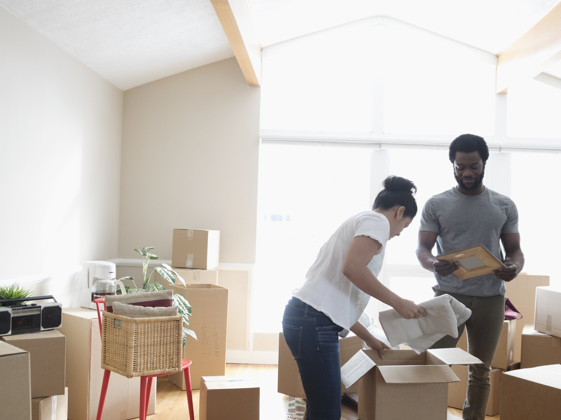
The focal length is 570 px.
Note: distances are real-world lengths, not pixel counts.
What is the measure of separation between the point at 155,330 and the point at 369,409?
1230 millimetres

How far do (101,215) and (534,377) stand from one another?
3435 mm

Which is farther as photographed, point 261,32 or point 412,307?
point 261,32

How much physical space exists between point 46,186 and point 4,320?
3.68 feet

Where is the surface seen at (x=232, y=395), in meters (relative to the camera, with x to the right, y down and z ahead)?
(-0.27, 1.03, 3.10)

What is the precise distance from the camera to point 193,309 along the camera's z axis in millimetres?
4148

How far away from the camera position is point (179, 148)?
5056 millimetres

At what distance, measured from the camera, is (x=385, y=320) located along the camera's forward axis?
6.93 feet

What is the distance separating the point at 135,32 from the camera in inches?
156

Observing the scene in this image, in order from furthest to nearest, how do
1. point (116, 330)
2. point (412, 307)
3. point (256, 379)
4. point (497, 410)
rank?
point (256, 379)
point (497, 410)
point (116, 330)
point (412, 307)

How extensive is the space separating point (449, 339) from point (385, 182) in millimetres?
914

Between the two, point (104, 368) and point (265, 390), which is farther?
point (265, 390)

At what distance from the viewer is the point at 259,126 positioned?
502 centimetres

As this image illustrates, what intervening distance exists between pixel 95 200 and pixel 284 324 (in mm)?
2855

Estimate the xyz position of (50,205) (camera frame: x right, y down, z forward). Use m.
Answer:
(-1.49, -0.03, 3.72)

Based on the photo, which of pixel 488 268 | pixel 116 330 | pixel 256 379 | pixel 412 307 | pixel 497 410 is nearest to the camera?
pixel 412 307

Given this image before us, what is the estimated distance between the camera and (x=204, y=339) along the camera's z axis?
4156mm

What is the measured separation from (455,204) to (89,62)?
9.58 ft

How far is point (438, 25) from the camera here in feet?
16.1

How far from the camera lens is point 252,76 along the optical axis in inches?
187

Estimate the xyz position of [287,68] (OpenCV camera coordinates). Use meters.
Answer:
(0.06, -1.27, 5.13)

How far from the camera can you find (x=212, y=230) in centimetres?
479

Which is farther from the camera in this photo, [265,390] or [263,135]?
[263,135]
